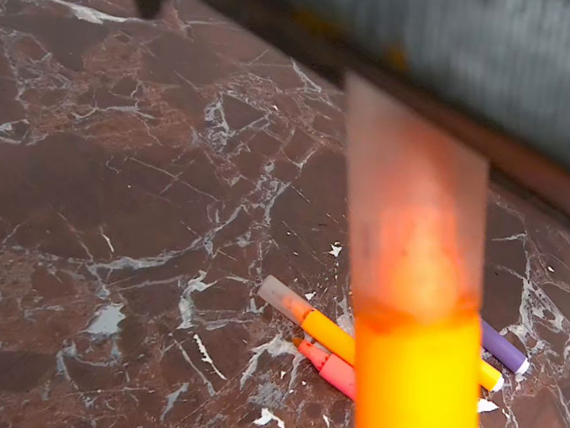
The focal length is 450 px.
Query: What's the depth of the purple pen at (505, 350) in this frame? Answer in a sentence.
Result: Looking through the camera, the purple pen at (505, 350) is about 12.3 inches away.
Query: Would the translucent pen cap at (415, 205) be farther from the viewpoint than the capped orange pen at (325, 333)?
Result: Nope
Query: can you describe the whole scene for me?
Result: a few colourful markers, including yellow-orange, pink and purple ones, are lying on a dark brown marbled surface with pale veins. a blurry yellow-orange marker with a see-through cap stands out close to the camera, up against a dark grey part of the gripper at the top right.
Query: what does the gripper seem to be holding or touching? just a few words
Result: a yellow-orange marker with a translucent cap
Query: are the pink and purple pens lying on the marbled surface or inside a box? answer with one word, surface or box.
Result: surface
